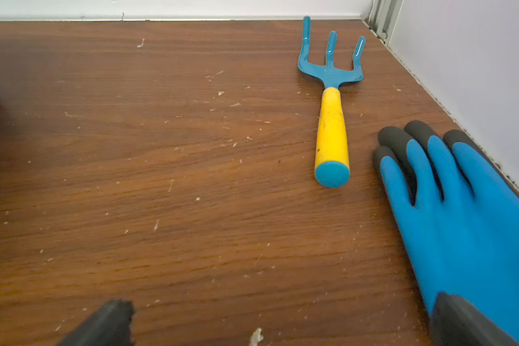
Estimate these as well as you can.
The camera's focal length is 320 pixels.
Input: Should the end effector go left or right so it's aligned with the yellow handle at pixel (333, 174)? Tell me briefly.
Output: Confirmed: right.
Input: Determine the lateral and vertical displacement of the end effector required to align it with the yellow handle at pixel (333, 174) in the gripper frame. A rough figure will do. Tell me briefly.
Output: Shift 2in right and 2in down.
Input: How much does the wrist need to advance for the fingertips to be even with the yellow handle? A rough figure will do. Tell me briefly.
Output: The yellow handle is 6in ahead.
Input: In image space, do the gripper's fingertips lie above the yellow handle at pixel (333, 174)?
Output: No.
